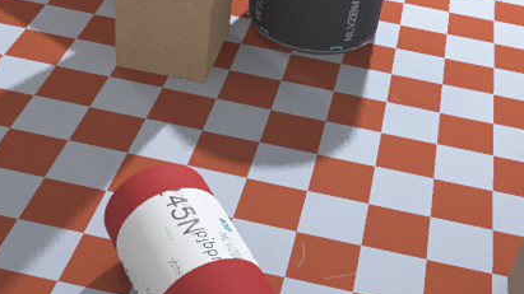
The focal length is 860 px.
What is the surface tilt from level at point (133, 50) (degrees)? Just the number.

90

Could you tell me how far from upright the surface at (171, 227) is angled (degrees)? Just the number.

71

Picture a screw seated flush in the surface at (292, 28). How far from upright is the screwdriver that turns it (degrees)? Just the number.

90

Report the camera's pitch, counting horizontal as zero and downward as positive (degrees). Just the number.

37

